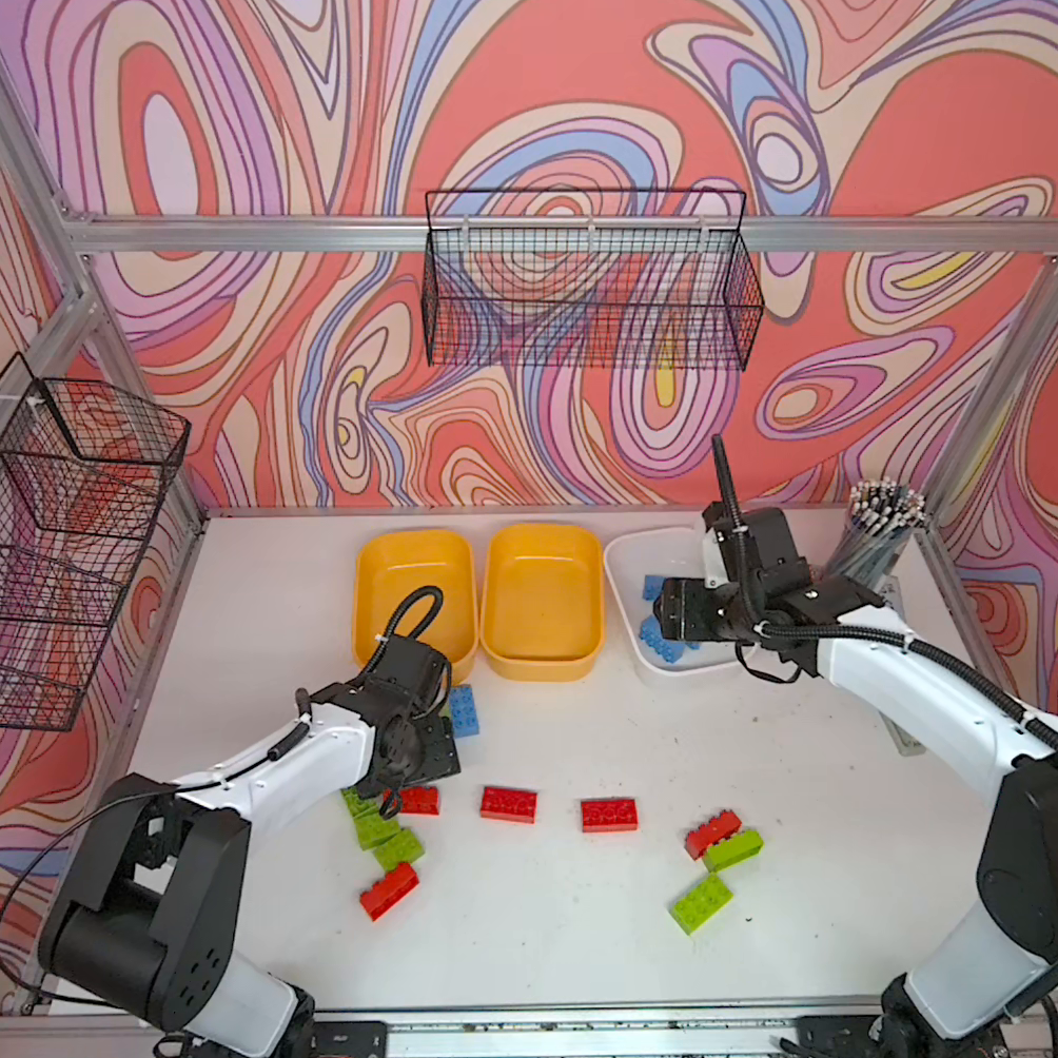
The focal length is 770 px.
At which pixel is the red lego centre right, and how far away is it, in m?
(598, 816), 0.901 m
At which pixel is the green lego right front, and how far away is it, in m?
(700, 905), 0.834 m
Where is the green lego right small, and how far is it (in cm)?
(741, 846), 86.7 cm
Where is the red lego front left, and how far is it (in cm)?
(386, 895), 82.4 cm
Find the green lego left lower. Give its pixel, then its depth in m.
(404, 848), 0.869 m
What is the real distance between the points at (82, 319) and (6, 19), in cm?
29.5
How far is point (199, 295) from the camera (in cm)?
100.3
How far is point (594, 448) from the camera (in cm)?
121.6
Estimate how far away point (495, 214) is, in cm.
94.4
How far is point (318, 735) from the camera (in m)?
0.60
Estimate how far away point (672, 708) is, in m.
0.99
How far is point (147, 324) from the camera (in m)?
1.02
